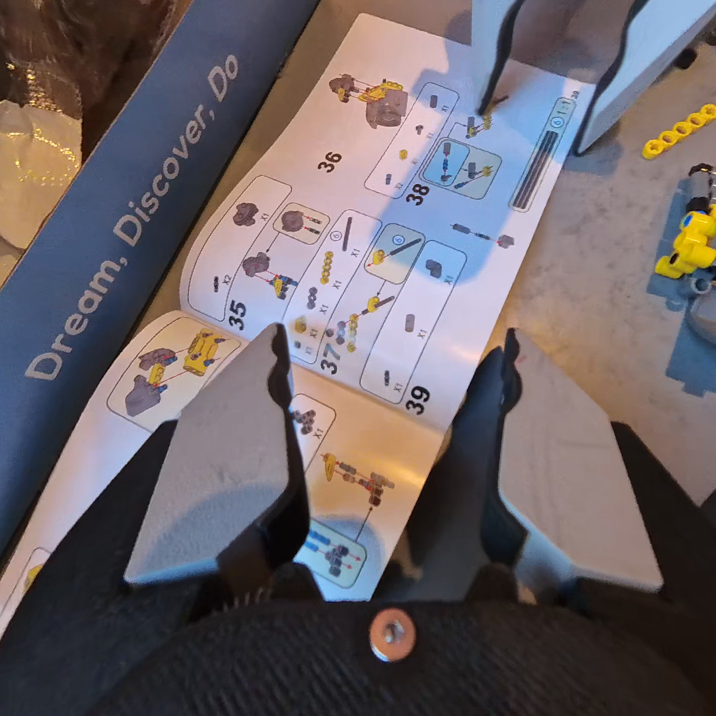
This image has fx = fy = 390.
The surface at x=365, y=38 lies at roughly 20.3 cm from the camera.
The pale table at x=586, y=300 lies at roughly 15.7 cm from the camera.
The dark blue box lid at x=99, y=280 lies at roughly 15.6 cm from the camera.
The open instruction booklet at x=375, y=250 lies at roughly 16.3 cm from the camera.
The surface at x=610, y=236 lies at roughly 16.1 cm from the camera.
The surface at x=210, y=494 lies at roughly 7.5 cm from the camera.
